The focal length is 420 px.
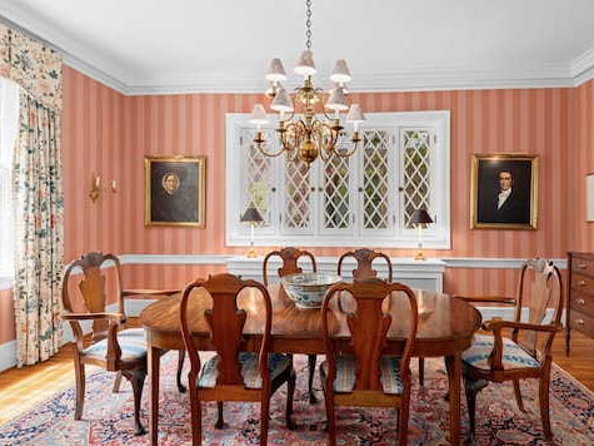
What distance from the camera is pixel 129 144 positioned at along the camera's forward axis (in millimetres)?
5409

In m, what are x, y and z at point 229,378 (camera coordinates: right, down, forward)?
(-0.33, 0.77, 2.13)

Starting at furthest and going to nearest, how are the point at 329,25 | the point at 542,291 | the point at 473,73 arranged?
the point at 473,73 > the point at 329,25 > the point at 542,291

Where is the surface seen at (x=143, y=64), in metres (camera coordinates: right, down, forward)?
(-1.73, -1.79, 4.91)

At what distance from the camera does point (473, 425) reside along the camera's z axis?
2.35 m

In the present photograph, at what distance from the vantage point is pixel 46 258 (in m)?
3.98

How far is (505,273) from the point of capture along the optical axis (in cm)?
471

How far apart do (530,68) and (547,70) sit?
181 mm

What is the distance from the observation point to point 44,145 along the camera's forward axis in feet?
13.1

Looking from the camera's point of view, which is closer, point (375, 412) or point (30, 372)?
point (375, 412)

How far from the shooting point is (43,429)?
106 inches

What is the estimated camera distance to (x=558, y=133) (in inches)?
180

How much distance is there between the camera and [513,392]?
2.99m

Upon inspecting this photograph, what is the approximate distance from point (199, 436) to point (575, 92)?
5.06m

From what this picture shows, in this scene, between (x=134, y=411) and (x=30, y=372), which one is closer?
(x=134, y=411)

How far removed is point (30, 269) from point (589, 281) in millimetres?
4761

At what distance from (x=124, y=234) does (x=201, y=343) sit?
362 cm

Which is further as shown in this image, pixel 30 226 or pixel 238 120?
pixel 238 120

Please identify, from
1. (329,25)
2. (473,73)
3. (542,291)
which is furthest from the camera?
(473,73)

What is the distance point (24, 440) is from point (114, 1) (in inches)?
123

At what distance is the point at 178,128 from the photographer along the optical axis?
17.5ft

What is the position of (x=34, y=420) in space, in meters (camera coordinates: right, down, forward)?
(-1.63, 1.23, 2.80)

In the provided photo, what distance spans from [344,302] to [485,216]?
2.81 m
